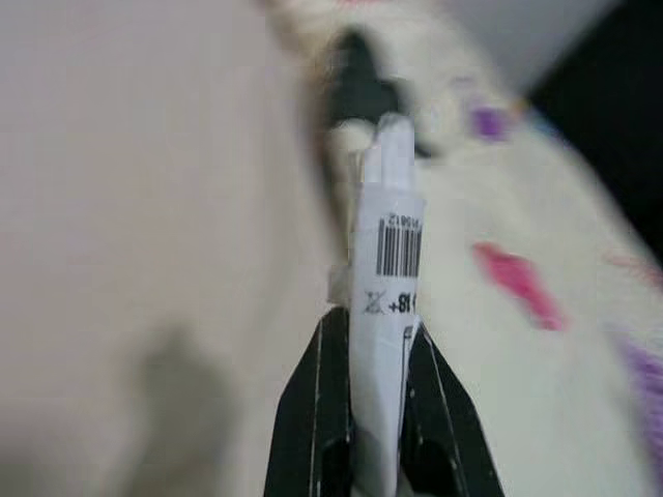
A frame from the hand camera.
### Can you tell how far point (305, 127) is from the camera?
36.0 cm

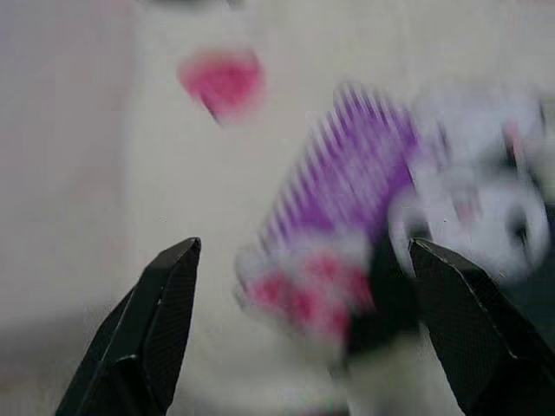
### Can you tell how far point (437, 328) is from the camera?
9.6 cm

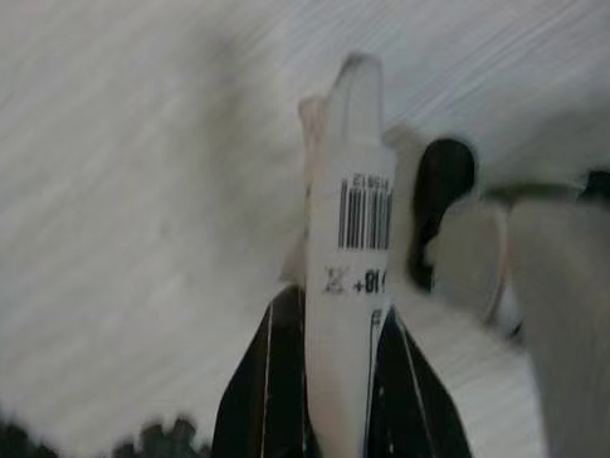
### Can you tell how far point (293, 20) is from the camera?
62.4 cm

